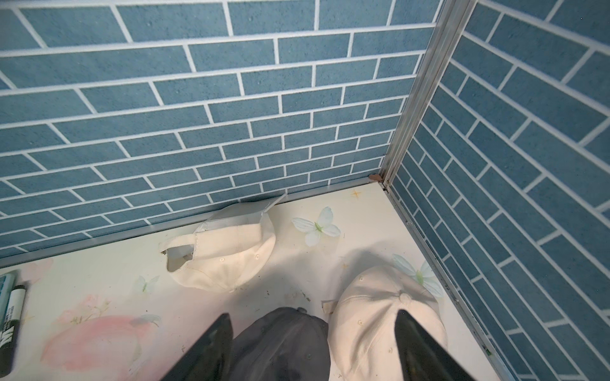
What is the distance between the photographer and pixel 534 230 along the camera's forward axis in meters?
0.336

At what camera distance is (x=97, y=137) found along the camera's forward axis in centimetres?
34.9

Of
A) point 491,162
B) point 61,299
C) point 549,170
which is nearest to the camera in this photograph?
point 549,170

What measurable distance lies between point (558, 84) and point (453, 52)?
17.0 centimetres

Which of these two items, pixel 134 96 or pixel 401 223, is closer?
pixel 134 96

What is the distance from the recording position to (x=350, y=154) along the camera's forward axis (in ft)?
1.775

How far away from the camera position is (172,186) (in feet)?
1.530

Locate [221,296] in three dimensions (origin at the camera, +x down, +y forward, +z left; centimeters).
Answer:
(18.6, 43.0, 17.4)

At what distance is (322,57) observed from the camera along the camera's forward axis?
0.358 meters

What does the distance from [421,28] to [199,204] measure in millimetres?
566

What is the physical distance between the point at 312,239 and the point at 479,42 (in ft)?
1.522

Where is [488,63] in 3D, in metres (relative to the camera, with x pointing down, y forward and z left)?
(-0.208, 0.356, -0.301)

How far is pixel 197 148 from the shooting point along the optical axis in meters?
0.419

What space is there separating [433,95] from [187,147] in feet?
1.694

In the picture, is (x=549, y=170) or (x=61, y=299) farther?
(x=61, y=299)

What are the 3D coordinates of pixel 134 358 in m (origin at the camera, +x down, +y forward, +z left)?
(0.258, 0.367, 0.299)

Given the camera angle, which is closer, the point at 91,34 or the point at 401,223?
the point at 91,34

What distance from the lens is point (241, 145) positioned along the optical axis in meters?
0.446

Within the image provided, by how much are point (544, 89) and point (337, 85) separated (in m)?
0.299

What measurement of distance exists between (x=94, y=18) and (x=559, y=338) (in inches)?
29.81

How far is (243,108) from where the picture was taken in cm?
38.9

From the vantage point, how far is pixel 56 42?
26.0cm

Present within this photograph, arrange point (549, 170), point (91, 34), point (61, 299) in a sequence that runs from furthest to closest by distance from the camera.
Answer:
point (61, 299), point (549, 170), point (91, 34)
